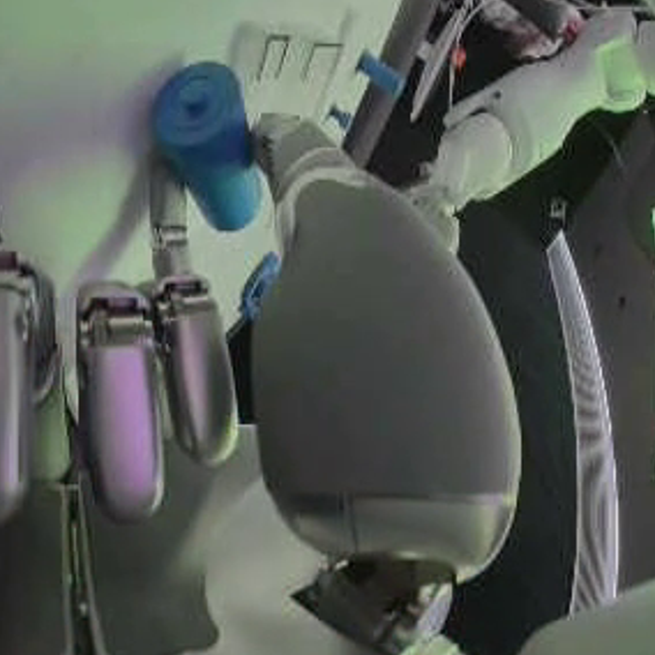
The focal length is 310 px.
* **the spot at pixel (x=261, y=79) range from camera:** 12.1 centimeters.
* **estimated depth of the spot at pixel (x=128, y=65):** 6.6 centimeters.
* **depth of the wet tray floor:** No wet tray floor in view.
